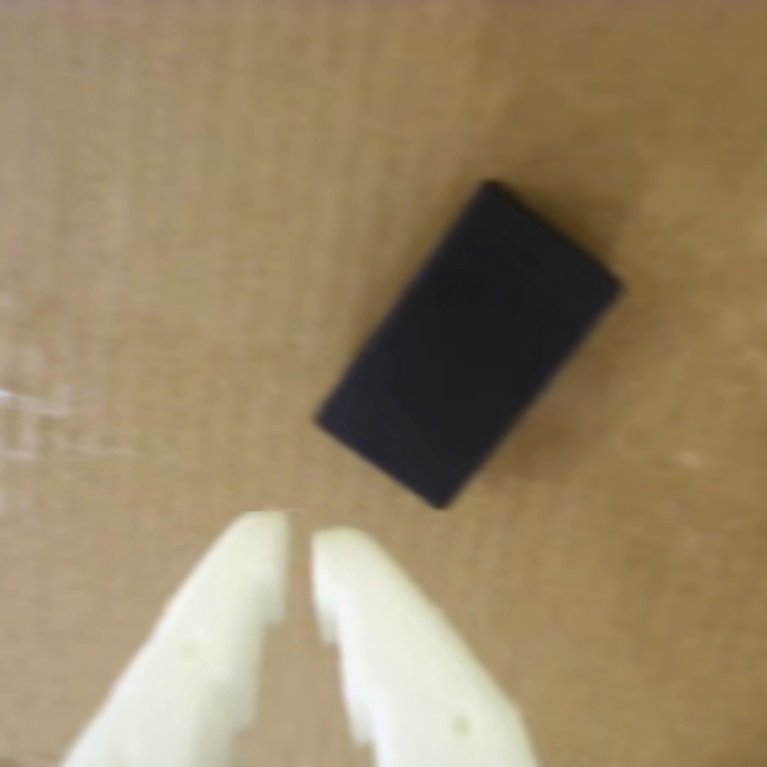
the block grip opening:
0.02 m.
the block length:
0.04 m.
